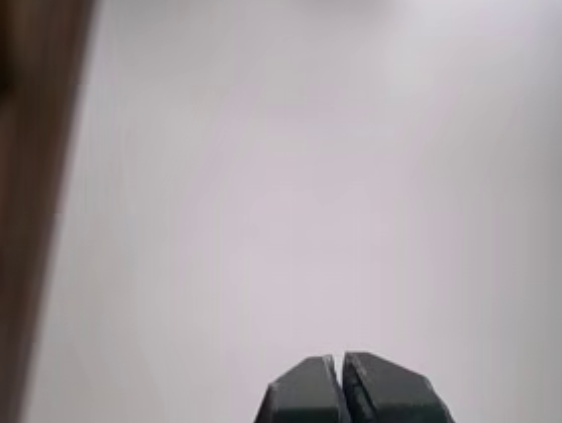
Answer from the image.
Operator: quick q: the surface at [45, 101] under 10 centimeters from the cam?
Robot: nope
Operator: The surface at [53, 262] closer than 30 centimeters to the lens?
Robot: yep
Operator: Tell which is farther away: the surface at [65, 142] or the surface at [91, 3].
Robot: the surface at [91, 3]
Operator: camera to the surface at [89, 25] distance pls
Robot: 19.1 centimeters
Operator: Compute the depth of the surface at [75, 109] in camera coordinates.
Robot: 17.2 centimeters
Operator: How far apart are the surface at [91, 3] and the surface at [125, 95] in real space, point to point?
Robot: 2.5 centimeters
